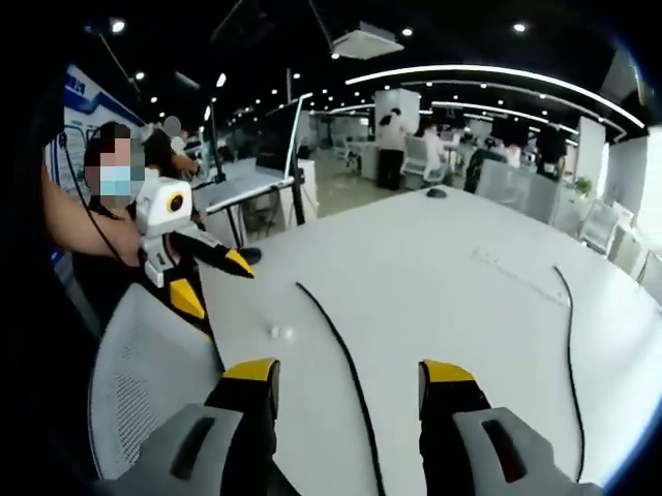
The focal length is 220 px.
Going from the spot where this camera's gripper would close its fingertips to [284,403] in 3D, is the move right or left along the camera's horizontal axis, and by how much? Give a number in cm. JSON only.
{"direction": "left", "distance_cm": 7.5}

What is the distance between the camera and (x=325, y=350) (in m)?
0.299

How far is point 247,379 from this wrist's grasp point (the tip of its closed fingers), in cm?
6.4

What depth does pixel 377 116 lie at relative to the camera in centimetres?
485.3

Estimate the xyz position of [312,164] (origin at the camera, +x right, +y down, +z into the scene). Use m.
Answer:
(-0.271, -0.888, 1.967)

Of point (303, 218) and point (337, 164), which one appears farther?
point (337, 164)

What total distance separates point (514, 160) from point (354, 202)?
2.314 metres

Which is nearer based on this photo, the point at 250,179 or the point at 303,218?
the point at 250,179

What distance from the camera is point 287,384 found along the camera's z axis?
0.821 feet

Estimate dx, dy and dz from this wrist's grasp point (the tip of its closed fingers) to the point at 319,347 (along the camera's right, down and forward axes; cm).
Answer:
(-3.7, 7.3, 17.9)

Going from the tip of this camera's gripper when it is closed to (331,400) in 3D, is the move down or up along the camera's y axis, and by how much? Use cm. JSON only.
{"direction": "down", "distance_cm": 11.7}

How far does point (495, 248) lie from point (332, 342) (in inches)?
20.49

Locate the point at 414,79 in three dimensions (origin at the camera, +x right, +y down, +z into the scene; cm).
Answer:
(178.5, -435.2, 380.6)

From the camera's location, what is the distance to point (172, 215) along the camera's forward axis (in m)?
0.208

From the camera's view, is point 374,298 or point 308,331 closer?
point 308,331

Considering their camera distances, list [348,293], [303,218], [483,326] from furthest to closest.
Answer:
[303,218], [348,293], [483,326]

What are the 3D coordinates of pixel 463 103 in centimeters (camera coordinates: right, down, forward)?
(294.2, -367.6, 366.9)

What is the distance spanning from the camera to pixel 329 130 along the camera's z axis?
498.0 cm

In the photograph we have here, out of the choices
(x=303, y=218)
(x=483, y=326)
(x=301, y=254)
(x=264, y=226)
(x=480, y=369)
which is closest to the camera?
(x=480, y=369)

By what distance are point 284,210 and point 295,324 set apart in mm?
1881

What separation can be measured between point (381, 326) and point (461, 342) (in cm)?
13.5

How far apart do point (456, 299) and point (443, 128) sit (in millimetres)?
3598

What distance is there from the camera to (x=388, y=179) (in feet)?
11.555

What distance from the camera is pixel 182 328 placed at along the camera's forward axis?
27.1 cm

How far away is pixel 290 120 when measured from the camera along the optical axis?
525 mm

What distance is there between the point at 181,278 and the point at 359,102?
6103mm

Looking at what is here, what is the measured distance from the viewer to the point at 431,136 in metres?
2.452
